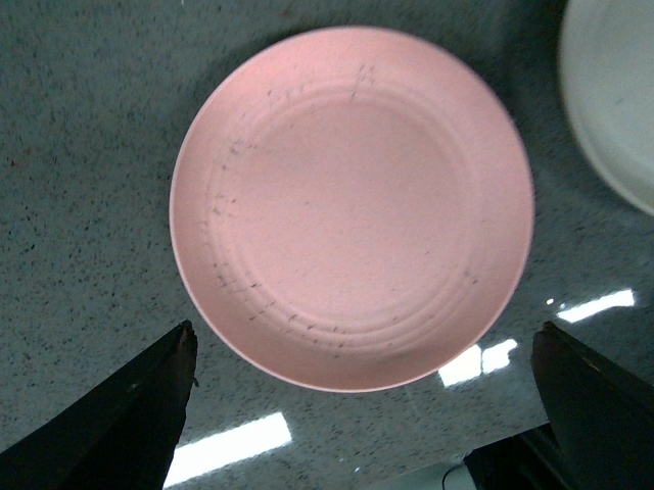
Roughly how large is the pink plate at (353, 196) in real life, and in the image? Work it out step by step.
Actual size ≈ 22.2 cm
Edge pixels: (351, 28), (351, 391)
Size in the image = 391 - 28 = 363 px
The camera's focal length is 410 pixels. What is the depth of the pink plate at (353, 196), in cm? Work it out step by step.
Distance = focal length × actual size / size in the image = 410 × 22.2 / 363 = 25.1 cm
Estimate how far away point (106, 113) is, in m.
0.268
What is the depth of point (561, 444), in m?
0.090
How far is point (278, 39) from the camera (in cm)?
26.7
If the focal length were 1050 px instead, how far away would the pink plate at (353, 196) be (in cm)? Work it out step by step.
Distance = focal length × actual size / size in the image = 1050 × 22.2 / 363 = 64.2 cm
